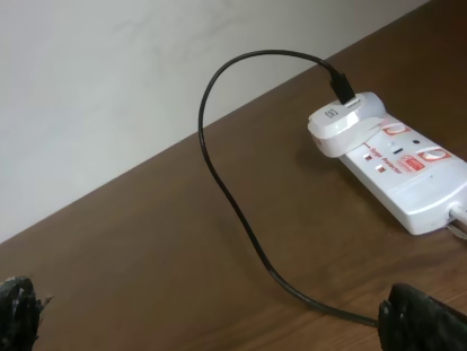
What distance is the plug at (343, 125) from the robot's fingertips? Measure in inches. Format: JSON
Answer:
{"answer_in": 11.5}
